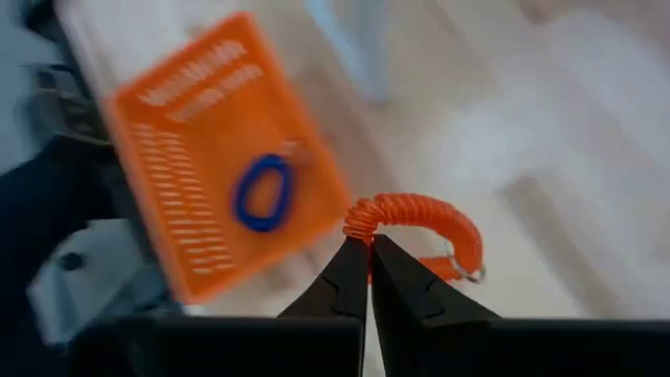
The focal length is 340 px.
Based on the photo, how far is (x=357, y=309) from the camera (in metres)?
0.062

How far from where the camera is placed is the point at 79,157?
0.861 feet

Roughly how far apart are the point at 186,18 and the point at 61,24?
5.35 inches

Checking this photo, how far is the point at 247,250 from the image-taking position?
0.800 ft

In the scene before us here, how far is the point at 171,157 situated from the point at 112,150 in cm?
7.2

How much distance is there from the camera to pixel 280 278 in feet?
0.795

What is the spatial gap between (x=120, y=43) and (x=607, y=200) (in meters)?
0.400

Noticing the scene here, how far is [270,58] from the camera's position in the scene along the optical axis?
20.6 cm

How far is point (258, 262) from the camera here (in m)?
0.187

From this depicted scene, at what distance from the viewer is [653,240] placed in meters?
0.200

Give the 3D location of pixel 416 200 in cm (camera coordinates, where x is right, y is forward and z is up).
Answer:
(2.8, 11.9, -0.4)

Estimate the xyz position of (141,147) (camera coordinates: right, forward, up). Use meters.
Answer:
(-0.128, 0.226, 0.029)

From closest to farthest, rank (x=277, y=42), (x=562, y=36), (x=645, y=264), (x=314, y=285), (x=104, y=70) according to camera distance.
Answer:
(x=314, y=285)
(x=645, y=264)
(x=562, y=36)
(x=277, y=42)
(x=104, y=70)

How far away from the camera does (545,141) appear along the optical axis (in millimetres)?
221

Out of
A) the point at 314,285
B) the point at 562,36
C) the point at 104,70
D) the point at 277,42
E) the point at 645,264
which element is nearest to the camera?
the point at 314,285

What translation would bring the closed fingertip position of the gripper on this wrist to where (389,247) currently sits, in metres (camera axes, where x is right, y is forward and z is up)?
(0.004, -0.016, 0.003)

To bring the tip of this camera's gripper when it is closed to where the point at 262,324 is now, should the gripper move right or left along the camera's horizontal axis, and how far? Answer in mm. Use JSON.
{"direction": "left", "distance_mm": 18}

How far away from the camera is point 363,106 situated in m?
0.250

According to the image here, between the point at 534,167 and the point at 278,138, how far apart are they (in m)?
0.176

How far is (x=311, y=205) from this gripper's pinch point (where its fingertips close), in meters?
0.134

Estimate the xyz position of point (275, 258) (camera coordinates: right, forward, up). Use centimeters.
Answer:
(-3.2, 18.6, -3.7)

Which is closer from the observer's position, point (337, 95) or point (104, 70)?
point (337, 95)

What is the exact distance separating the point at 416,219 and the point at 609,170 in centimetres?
17.3

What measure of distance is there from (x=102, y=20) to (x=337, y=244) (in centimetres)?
30.4

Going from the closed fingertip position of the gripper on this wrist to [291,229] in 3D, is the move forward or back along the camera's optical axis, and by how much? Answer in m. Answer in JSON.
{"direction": "forward", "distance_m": 0.131}

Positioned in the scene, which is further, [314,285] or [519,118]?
[519,118]

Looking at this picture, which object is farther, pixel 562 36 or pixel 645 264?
pixel 562 36
